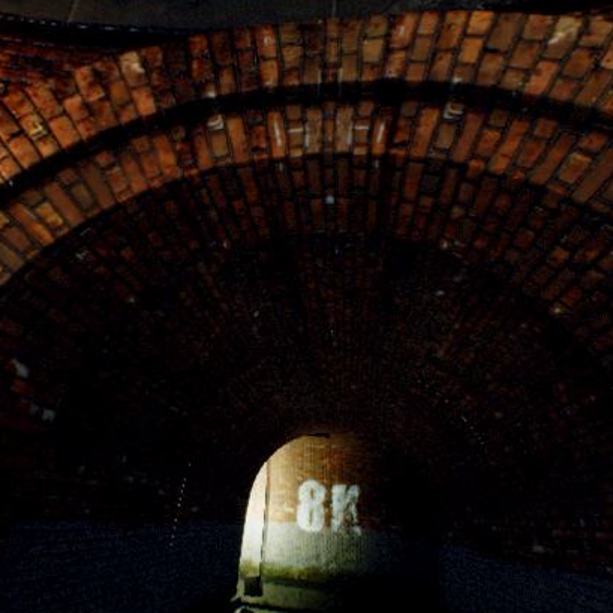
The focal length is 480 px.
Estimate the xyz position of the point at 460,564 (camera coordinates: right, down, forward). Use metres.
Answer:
(2.84, 4.85, 9.15)

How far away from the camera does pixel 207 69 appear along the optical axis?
2.36 metres

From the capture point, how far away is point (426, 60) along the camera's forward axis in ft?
7.46

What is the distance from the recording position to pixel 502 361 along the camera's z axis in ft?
16.3

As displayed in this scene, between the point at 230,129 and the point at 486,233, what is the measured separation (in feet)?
4.54

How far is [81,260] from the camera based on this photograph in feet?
7.59

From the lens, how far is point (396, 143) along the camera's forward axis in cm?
230

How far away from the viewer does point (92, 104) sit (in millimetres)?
2244

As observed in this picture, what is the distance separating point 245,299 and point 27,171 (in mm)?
3082

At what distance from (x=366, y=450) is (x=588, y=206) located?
13980 mm

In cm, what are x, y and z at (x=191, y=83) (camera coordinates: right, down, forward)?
(-57, -108, 233)

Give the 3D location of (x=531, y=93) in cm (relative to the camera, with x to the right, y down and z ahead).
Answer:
(91, -87, 211)

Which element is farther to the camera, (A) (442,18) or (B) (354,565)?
(B) (354,565)

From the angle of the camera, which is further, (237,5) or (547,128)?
(237,5)

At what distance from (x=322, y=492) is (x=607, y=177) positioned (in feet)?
49.8

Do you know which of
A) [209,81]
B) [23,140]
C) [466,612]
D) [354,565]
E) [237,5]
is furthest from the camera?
[354,565]

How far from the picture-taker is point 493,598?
23.4ft

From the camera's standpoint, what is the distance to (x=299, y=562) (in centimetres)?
1501

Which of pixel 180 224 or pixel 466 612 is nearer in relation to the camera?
pixel 180 224

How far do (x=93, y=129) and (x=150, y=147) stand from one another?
271 millimetres

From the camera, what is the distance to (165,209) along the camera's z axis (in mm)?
2428

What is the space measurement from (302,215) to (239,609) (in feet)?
35.0

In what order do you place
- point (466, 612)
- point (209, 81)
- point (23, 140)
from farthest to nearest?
point (466, 612)
point (209, 81)
point (23, 140)
